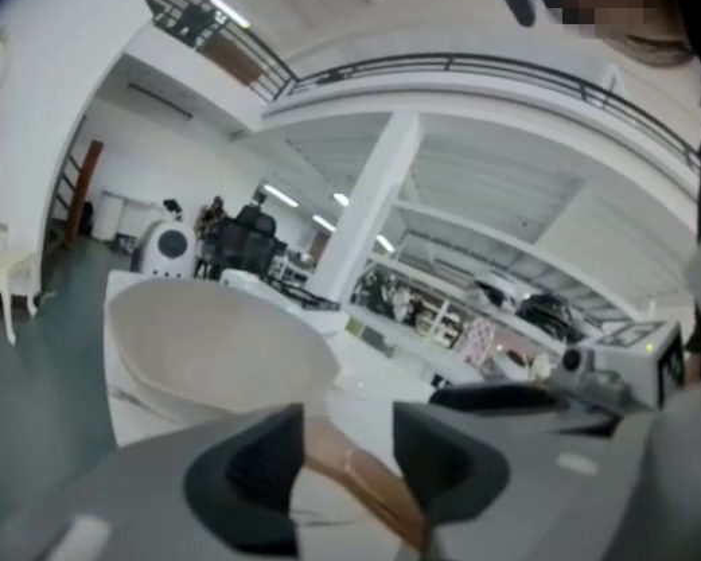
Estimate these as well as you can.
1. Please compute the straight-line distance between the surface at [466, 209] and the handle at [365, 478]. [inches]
133.5 inches
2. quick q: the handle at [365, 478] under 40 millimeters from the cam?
No
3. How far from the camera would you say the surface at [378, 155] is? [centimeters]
141.0 centimeters
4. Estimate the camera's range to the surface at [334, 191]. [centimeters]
448.3 centimeters
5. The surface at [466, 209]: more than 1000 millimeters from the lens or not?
Yes
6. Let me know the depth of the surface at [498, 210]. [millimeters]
2322 millimeters
